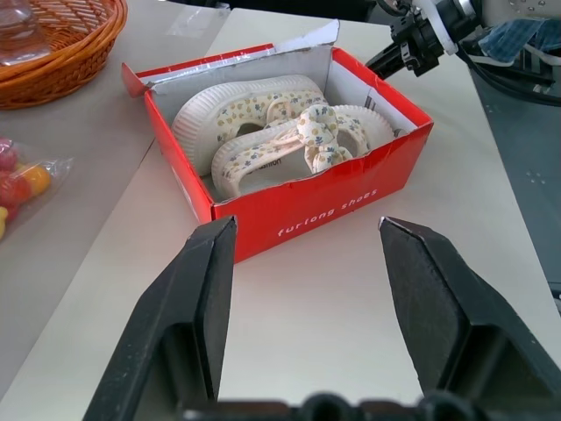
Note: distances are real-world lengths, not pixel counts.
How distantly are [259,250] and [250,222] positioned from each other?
0.04m

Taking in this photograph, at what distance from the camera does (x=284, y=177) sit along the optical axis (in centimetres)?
30.2

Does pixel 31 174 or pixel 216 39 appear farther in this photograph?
pixel 216 39

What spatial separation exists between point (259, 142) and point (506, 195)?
0.25 metres

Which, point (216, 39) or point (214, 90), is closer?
point (214, 90)

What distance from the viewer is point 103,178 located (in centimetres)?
32.4

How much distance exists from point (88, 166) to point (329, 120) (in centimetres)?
23.4

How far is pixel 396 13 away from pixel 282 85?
0.16m

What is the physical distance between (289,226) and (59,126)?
11.02 inches

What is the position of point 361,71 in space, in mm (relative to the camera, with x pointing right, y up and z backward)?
(77, 138, -333)

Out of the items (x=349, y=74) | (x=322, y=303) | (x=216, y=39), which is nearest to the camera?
(x=322, y=303)

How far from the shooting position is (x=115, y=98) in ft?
1.32

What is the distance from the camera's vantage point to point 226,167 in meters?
0.28

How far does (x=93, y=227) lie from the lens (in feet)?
0.96

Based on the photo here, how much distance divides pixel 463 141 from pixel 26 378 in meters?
0.44

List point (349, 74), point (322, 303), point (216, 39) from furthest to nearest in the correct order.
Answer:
1. point (216, 39)
2. point (349, 74)
3. point (322, 303)

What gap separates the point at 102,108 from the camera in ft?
1.27

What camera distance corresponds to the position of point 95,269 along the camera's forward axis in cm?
26.8

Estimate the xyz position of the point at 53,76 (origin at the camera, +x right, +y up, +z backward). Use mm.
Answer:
(-235, 142, -353)

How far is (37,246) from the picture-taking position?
0.28 m

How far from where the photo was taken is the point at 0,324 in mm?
240

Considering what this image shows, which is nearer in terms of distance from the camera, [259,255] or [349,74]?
[259,255]

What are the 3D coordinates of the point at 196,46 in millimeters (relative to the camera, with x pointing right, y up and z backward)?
(-121, 239, -490)
